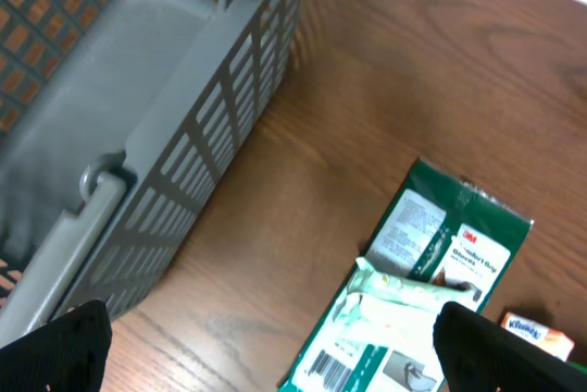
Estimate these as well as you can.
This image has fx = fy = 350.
Please say distance from gripper finger tip until the grey basket near (180, 102). Answer in a sentence.
The gap between the jaw tips and the grey basket near (180, 102) is about 4 in.

how much do we shift the wrist sideways to center the fingers on the green-and-white pack near (448, 235)
Answer in a sentence.
With respect to the gripper tips, the lateral displacement of the green-and-white pack near (448, 235) is 8 in to the right.

how far is the green-and-white pack near (448, 235) in front of gripper along the direction its pointing
Answer in a sentence.
The remaining forward travel before the fingers are even with the green-and-white pack near (448, 235) is 10 in.

